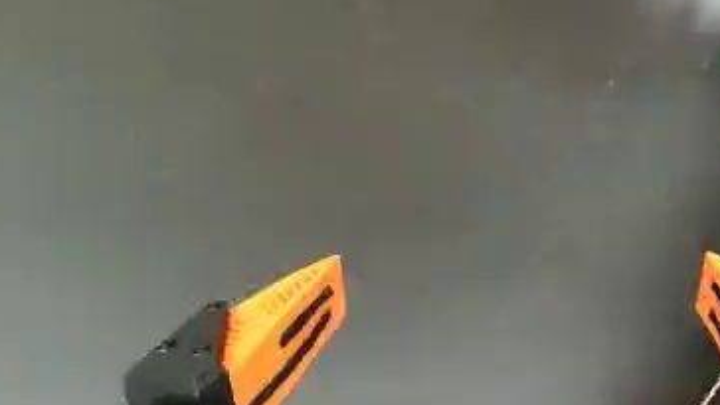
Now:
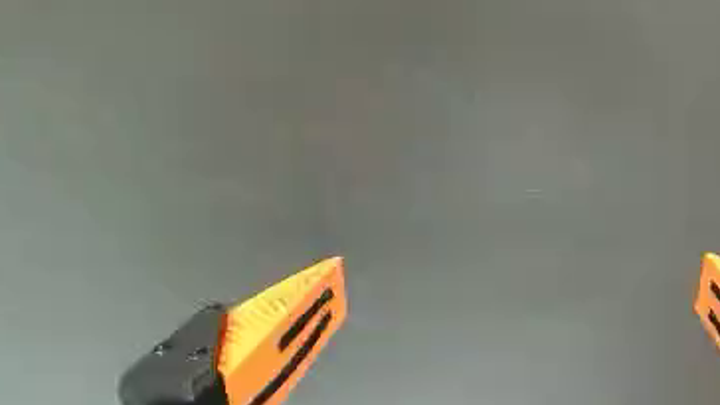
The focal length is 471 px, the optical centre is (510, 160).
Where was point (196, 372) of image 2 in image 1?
on the gripper
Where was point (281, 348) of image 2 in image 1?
on the gripper
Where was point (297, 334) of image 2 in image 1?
on the gripper
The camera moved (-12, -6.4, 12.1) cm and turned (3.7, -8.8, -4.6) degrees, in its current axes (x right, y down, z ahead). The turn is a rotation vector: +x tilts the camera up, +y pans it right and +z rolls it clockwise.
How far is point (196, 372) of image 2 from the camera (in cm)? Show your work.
Match in image 1: it moves with the camera, so can't triangulate
Depth by eye ≈ 11.1 cm
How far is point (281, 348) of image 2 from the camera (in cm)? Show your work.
Match in image 1: it moves with the camera, so can't triangulate
Depth by eye ≈ 14.3 cm
